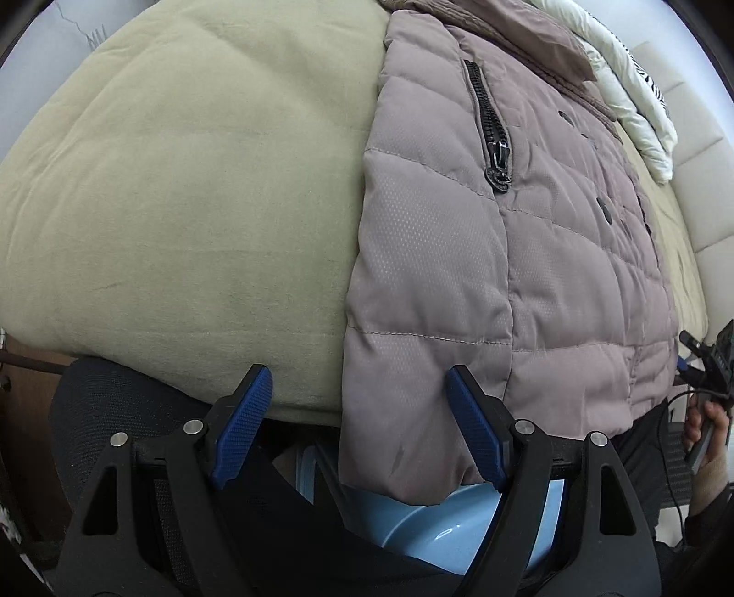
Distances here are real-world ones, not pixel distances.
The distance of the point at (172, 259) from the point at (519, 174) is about 197 mm.
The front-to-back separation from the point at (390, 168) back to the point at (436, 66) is 30 mm.
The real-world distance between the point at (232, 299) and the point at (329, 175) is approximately 71 mm.
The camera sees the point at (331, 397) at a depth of 114 mm.
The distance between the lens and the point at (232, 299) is 106 mm.
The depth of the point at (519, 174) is 147 mm.
